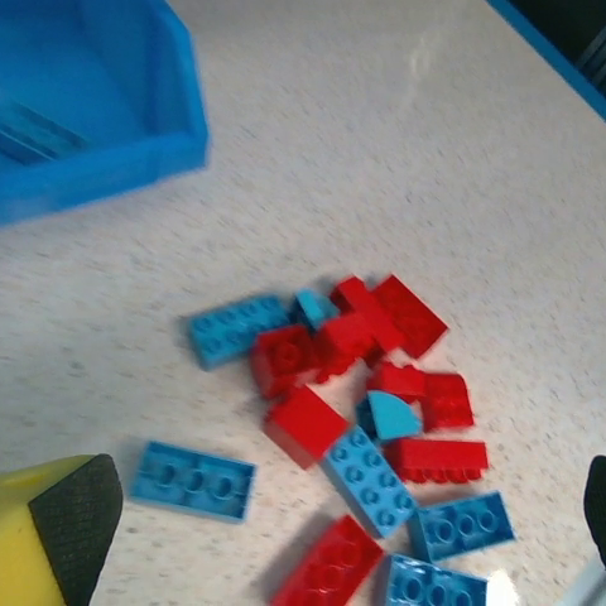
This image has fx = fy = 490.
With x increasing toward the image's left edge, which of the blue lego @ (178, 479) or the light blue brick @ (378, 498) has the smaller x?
the light blue brick
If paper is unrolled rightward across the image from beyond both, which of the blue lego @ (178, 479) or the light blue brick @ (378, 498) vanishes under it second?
the light blue brick
